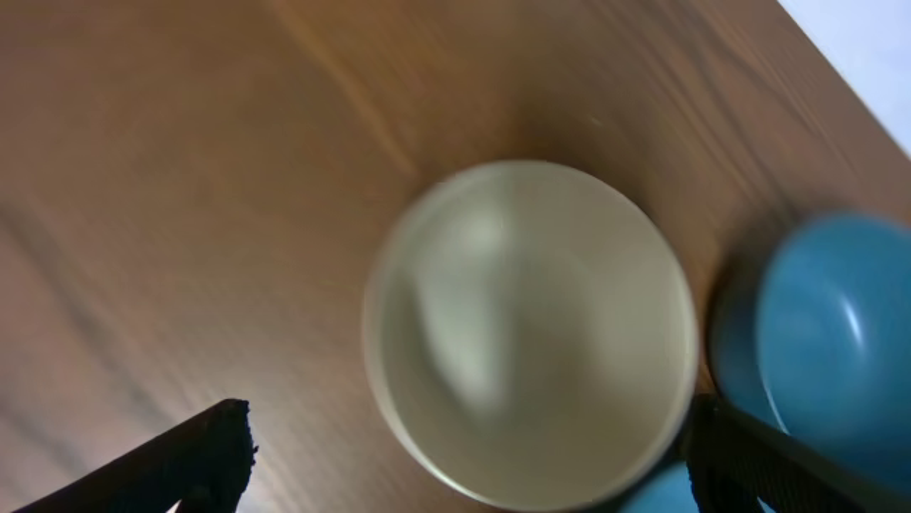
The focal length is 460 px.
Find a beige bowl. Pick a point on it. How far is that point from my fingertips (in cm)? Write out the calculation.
Where the fingertips would meet: at (453, 421), depth ≈ 9.5 cm
Beige bowl: at (533, 341), depth ≈ 29.0 cm
Ahead = object depth − fingertip depth = 29.0 − 9.5 = 19.5 cm
Right of the fingertips ≈ 4.8 cm
Down from the fingertips ≈ 1.9 cm
Total distance = √(ahead² + right² + down²) = √(19.5² + 4.8² + 1.9²) = 20.2 cm
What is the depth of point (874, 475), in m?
0.287
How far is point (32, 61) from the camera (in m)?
0.256
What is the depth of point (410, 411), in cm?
22.5
